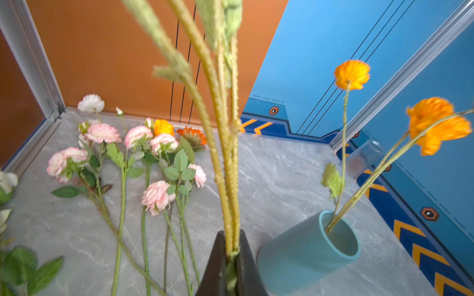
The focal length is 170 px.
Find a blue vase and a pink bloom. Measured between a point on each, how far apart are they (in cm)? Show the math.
Blue vase: at (303, 254), depth ~ 27.8 cm
Pink bloom: at (157, 197), depth ~ 37.5 cm
Gap in the image plane ~ 29.5 cm
Depth gap = 37.5 - 27.8 = 9.7 cm
Distance = sqrt(gap in the image plane**2 + depth gap**2) = sqrt(29.5**2 + 9.7**2) = 31.1 cm
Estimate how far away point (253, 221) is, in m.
0.466
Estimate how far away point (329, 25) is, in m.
0.516
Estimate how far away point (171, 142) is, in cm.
48.4
